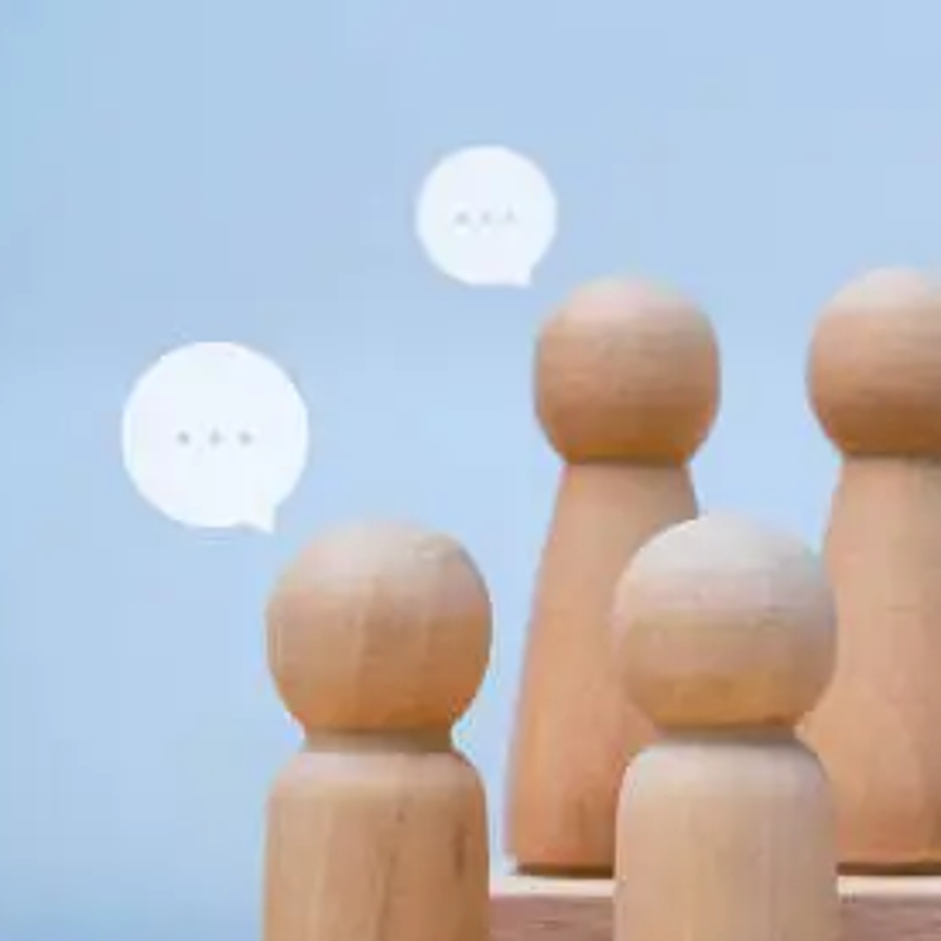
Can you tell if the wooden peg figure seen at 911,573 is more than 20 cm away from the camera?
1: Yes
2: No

1

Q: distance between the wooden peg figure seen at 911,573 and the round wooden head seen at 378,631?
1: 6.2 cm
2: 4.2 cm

1

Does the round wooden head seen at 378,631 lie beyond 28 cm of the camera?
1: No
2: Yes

2

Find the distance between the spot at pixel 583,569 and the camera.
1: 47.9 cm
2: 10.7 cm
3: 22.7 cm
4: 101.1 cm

1

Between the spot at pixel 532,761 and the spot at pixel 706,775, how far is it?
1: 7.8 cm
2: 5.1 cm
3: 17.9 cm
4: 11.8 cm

1

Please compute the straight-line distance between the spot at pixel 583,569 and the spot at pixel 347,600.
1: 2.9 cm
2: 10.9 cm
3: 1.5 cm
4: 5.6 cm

4

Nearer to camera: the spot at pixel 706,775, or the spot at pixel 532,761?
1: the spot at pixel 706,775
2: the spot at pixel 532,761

1

